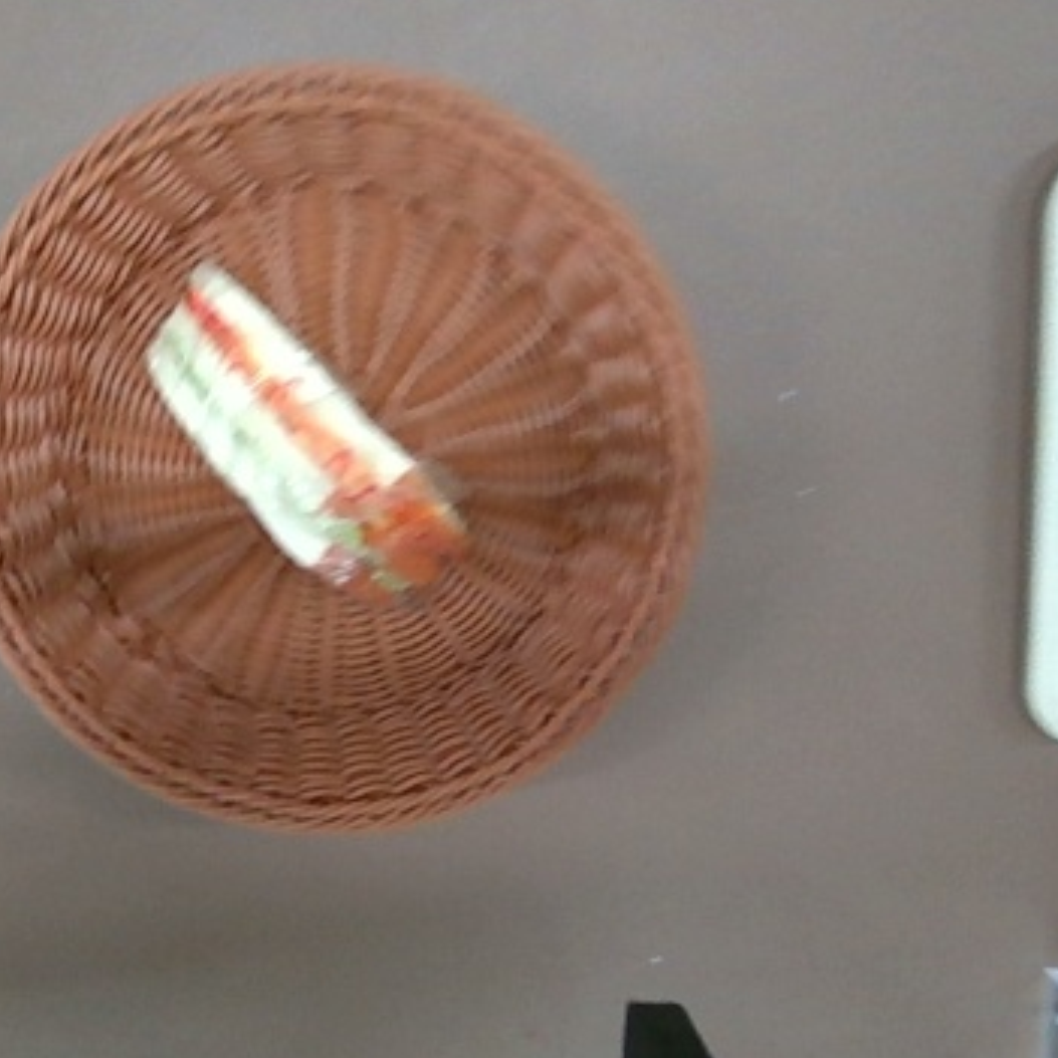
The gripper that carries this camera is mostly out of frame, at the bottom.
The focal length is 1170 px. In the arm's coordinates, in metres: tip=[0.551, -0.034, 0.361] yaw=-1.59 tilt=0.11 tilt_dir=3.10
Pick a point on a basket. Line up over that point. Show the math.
Basket: pixel (25, 619)
Spot straight below the gripper: (345, 544)
Gap right in the image ≈ -0.128 m
Gap up in the image ≈ -0.021 m
Image right, in the arm's axes = (cos(yaw), sin(yaw)) = (cos(-1.59), sin(-1.59)) = (-0.019, -1.000)
Image up, in the arm's axes = (-sin(yaw), cos(yaw)) = (1.000, -0.019)
Move = gap right × image right + gap up × image up = -0.128 × (-0.019, -1.000) + (-0.021) × (1.000, -0.019) = (-0.019, 0.128) m
Target = tip + move = (0.551, -0.034) + (-0.019, 0.128) = (0.532, 0.094) m
Distance to move = √((-0.019)² + 0.128²) = 0.129 m
Lined up before the move (within 0.02 m)? 0.129 ≥ 0.02, so no
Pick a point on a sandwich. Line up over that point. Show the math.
Sandwich: pixel (305, 474)
Spot straight below the gripper: (345, 544)
Gap right in the image ≈ -0.010 m
Gap up in the image ≈ 0.045 m
Image right, in the arm's axes = (cos(yaw), sin(yaw)) = (cos(-1.59), sin(-1.59)) = (-0.019, -1.000)
Image up, in the arm's axes = (-sin(yaw), cos(yaw)) = (1.000, -0.019)
Move = gap right × image right + gap up × image up = -0.010 × (-0.019, -1.000) + 0.045 × (1.000, -0.019) = (0.045, 0.009) m
Target = tip + move = (0.551, -0.034) + (0.045, 0.009) = (0.596, -0.025) m
Distance to move = √(0.045² + 0.009²) = 0.046 m
Lined up before the move (within 0.02 m)? 0.046 ≥ 0.02, so no
